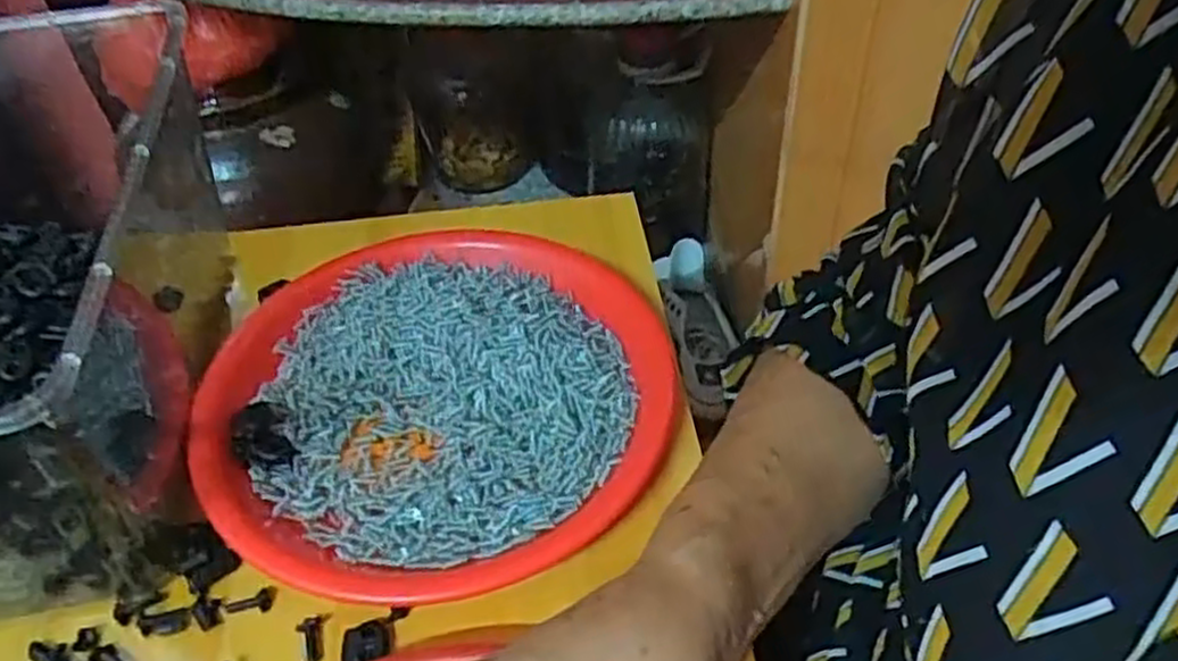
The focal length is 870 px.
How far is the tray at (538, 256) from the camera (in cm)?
42.9
